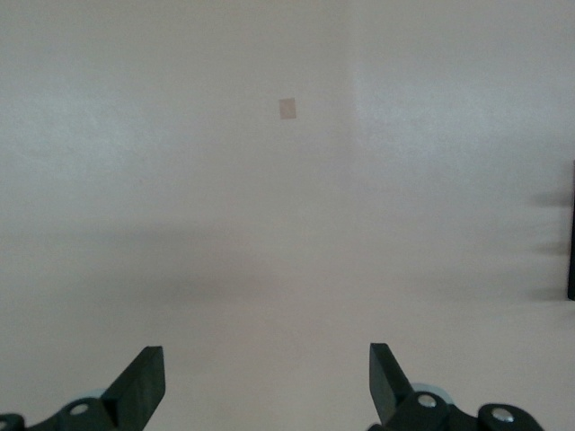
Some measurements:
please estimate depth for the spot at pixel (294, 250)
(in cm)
Estimated at 54.7 cm.

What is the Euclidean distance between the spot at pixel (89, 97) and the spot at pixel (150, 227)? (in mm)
215 mm

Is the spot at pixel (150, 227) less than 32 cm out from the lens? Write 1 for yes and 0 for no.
0

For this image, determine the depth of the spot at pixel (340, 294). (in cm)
About 55.5 cm from the camera.

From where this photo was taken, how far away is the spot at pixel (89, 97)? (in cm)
The spot at pixel (89, 97) sits about 52.1 cm away.

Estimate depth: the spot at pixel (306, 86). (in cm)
It's roughly 51.6 cm from the lens.

